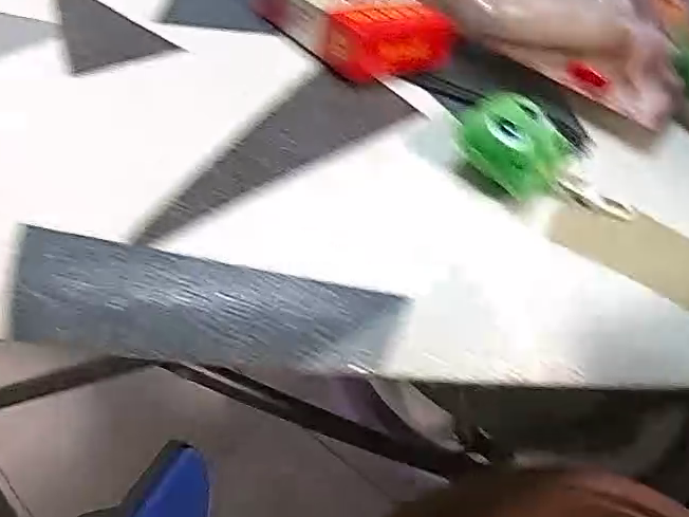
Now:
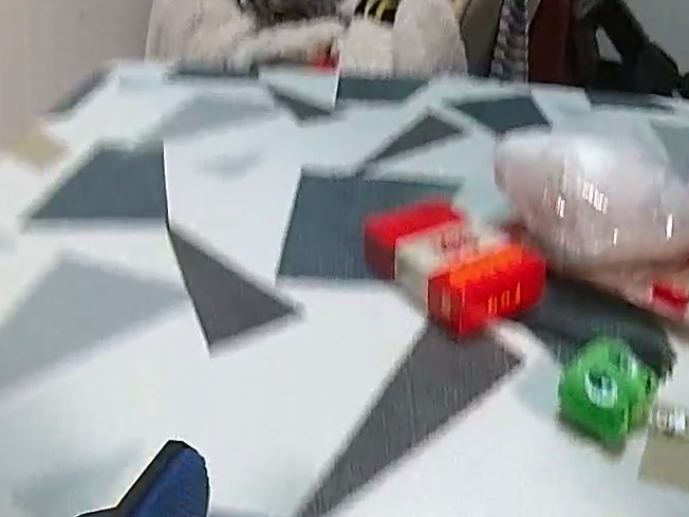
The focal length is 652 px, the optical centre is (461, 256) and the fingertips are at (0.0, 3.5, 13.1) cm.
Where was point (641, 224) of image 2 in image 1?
out of view
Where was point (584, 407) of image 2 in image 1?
[487, 149]
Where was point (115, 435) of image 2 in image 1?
out of view
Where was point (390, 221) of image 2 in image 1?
out of view
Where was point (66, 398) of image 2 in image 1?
out of view
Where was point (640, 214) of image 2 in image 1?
out of view
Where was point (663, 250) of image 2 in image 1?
[584, 29]
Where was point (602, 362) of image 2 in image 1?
[511, 110]
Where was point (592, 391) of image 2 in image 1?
[497, 132]
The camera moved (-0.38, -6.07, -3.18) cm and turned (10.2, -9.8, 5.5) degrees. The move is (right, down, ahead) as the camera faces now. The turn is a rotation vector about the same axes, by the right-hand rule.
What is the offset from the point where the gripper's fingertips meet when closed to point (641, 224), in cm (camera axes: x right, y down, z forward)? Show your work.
Same point in image 1: out of view, so can't triangulate
Depth ≈ 32.9 cm
Right of the camera ≈ 9.4 cm
Down from the camera ≈ -1.7 cm
Offset = (right, down, depth) - fingertips = (9.4, -1.7, 32.9) - (0.0, 3.5, 13.1) = (9.4, -5.2, 19.8) cm
Between the fingers? no
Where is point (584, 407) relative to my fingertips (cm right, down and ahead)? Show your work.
Same point in image 1: (487, 149)
Lens distortion: small
With the camera's turn undone = (487, 149) rotated by (-10.2, 9.8, -5.5) degrees = (595, 258)
Shift in y = 258 - 407 = -149 px
Pixels from centre = 258 - 256 = 2 px
Depth = (focal length * move down - pixels from centre * move ahead) / shift = (652 * (-6.07) - 2 * (-3.18)) / (-149) = (-3957.64 - (-6.36)) / (-149) = -3951.28 / (-149) = 26.5 cm
Right of the camera ≈ 5.2 cm
Down from the camera ≈ 6.3 cm
Offset = (right, down, depth) - fingertips = (5.2, 6.3, 26.5) - (0.0, 3.5, 13.1) = (5.2, 2.8, 13.4) cm
Between the fingers? no
